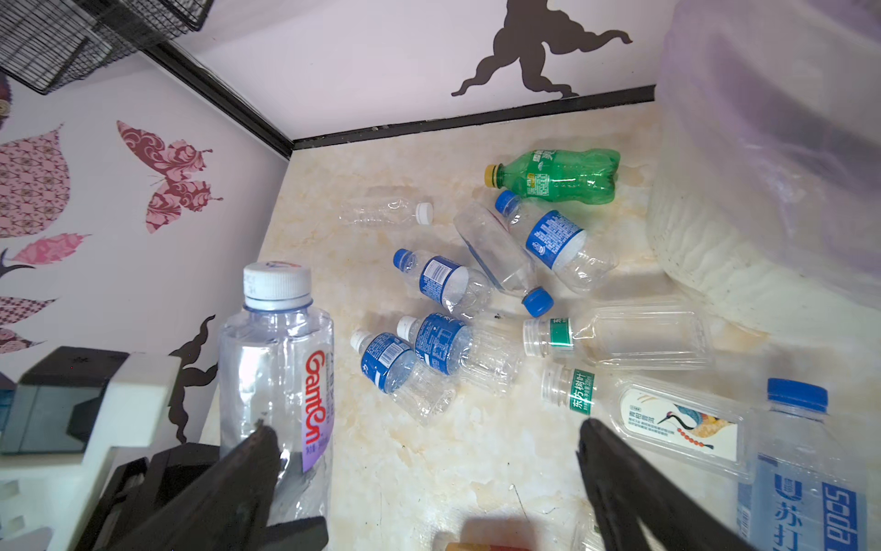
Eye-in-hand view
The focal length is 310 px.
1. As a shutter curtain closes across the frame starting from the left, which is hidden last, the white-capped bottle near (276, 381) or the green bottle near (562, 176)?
the green bottle
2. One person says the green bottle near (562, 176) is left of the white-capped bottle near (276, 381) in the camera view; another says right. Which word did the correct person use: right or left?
right
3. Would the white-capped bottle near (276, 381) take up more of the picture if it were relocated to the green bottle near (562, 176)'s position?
no
